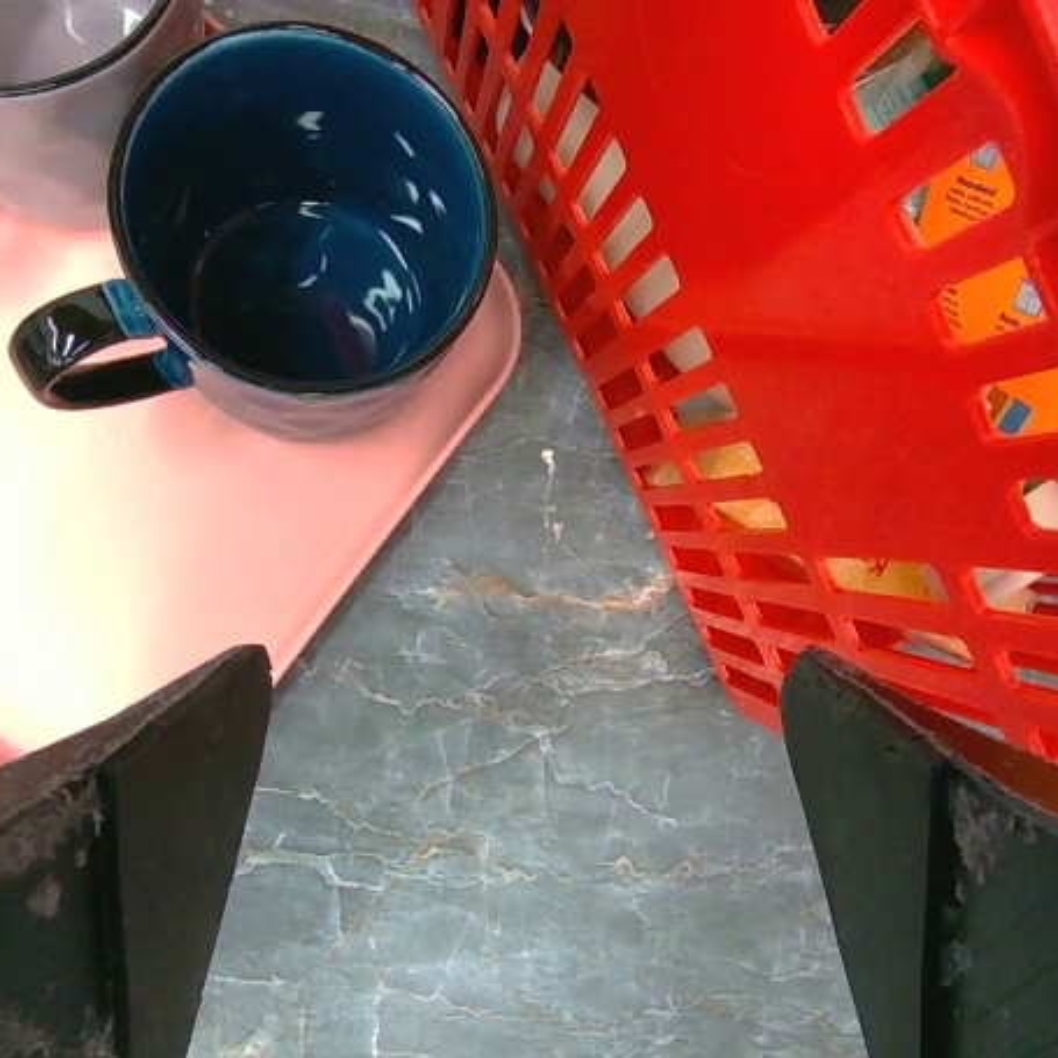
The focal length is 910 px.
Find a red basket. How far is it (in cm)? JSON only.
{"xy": [703, 184], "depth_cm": 18.1}
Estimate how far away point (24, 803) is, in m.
0.086
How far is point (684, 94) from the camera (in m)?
0.173
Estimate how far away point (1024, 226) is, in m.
0.101
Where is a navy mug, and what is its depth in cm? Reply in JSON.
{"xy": [303, 210], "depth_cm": 28.3}
